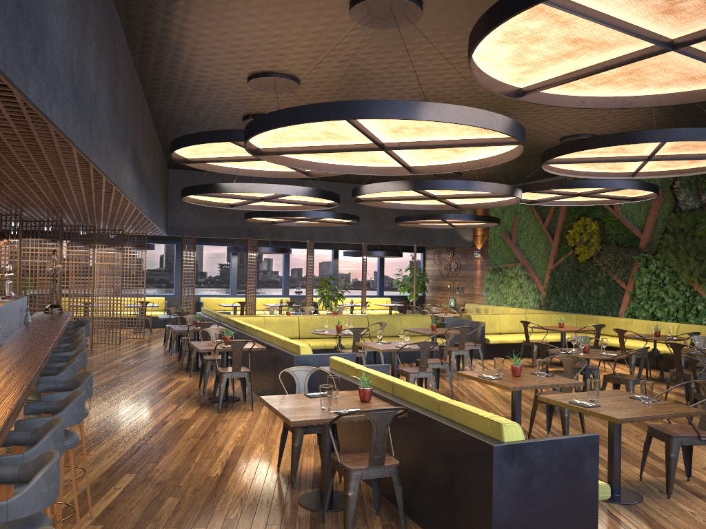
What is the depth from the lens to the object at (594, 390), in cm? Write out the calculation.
Edges: (593, 378), (593, 402)
True size across the line of sight ≈ 19.9 cm
Apparent size = 402 − 378 = 24 px
Focal length ≈ 610 px
Distance = focal length × true size / apparent size = 610 × 19.9 / 24 = 505.8 cm
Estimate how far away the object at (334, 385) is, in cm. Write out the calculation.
Edges: (335, 374), (333, 398)
True size across the line of sight ≈ 19.6 cm
Apparent size = √((335 − 333)² + (398 − 374)²) = 24 px
Distance = focal length × true size / apparent size = 610 × 19.6 / 24 = 498.2 cm
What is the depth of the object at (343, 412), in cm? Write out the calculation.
Edges: (330, 412), (361, 410)
True size across the line of sight ≈ 22.7 cm
Apparent size = √((361 − 330)² + (412 − 410)²) = 31 px
Distance = focal length × true size / apparent size = 610 × 22.7 / 31 = 446.7 cm
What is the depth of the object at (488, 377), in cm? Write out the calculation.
Edges: (478, 375), (501, 379)
True size across the line of sight ≈ 24.0 cm
Apparent size = √((501 − 478)² + (379 − 375)²) = 23 px
Distance = focal length × true size / apparent size = 610 × 24.0 / 23 = 636.5 cm
